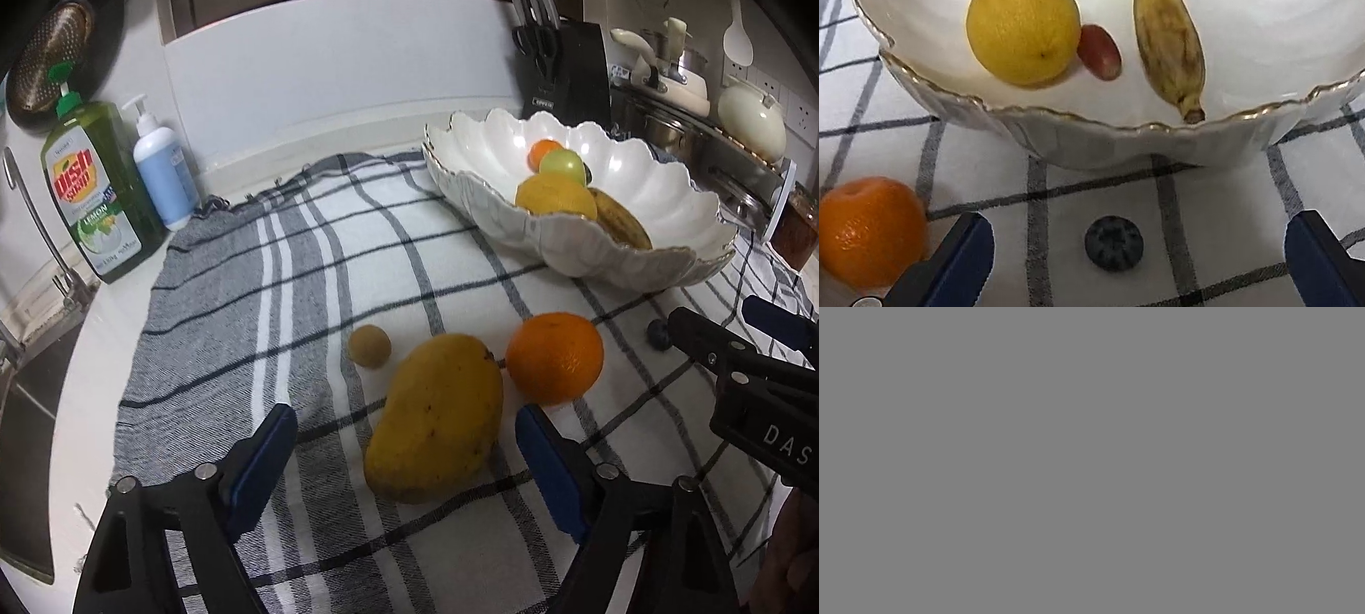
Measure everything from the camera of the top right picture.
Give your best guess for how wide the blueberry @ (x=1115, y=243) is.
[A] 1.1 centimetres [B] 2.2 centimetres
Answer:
B
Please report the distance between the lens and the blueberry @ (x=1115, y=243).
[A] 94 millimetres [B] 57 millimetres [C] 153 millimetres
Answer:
C
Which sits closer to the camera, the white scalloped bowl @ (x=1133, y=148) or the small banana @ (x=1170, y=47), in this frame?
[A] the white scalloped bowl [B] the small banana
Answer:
A
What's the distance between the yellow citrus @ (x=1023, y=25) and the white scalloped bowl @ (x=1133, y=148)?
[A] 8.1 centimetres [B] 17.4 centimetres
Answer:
A
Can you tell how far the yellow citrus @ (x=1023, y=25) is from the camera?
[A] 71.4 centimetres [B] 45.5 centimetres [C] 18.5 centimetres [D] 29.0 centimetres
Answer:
C
